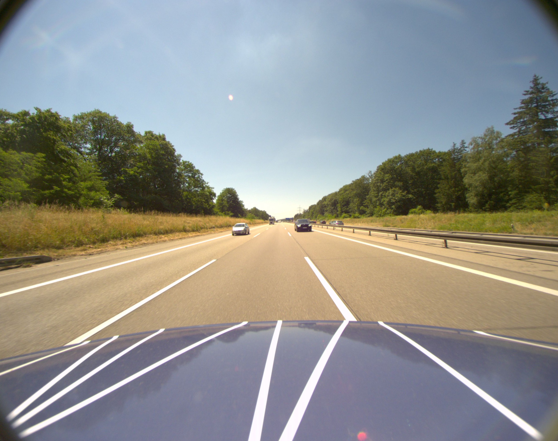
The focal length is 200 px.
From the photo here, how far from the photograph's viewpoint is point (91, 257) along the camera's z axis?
10.6 meters

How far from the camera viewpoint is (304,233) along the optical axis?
885 inches

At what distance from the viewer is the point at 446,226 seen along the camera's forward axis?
32149 mm

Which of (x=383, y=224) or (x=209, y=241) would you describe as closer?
(x=209, y=241)

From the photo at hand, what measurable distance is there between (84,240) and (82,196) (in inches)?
615

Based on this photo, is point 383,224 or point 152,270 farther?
point 383,224

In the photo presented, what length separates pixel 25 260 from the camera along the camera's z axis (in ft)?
26.6

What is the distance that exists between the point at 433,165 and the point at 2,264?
8187 cm

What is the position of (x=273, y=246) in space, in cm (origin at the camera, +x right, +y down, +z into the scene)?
(-43, 154, 1269)

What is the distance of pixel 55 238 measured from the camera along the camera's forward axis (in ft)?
35.8

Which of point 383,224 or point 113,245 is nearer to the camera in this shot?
point 113,245

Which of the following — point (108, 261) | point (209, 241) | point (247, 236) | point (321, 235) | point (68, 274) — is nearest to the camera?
point (68, 274)

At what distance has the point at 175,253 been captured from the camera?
1110 centimetres

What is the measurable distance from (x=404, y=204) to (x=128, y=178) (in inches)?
3227

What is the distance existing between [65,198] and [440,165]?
288 ft

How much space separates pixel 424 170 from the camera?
6476cm

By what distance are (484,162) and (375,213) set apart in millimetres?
35651

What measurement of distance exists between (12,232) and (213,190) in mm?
61478

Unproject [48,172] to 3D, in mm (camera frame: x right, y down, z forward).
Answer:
(-26746, -5775, 22600)

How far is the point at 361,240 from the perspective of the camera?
1432 cm

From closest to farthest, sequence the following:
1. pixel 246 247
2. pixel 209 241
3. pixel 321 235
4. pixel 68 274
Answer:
pixel 68 274, pixel 246 247, pixel 209 241, pixel 321 235

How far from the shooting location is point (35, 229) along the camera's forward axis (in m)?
10.6

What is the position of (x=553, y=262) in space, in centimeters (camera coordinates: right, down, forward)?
(906, 133, 650)
